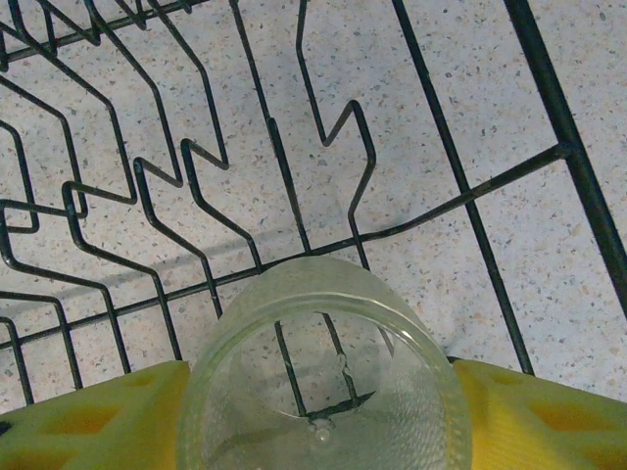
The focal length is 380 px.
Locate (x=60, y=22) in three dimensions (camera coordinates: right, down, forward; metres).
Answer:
(-0.150, -0.128, 0.224)

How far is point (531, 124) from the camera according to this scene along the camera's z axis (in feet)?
0.72

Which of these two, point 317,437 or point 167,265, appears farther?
point 167,265

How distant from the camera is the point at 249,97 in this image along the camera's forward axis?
22.2 centimetres

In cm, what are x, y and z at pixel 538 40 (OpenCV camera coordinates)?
(6.0, -5.3, 10.2)

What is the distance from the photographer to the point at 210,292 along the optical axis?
0.701 ft

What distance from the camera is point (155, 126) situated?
0.22m

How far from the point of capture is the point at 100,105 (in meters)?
0.22

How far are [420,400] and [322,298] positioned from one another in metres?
0.04

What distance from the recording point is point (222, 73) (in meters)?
0.22

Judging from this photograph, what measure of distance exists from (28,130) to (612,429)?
0.28m

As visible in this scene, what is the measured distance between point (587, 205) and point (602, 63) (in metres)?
0.18

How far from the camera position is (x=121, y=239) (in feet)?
0.71

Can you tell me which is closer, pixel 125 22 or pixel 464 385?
pixel 464 385

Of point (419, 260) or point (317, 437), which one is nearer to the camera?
point (317, 437)

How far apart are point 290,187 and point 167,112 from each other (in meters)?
0.09

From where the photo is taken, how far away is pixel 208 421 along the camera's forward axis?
0.280 feet
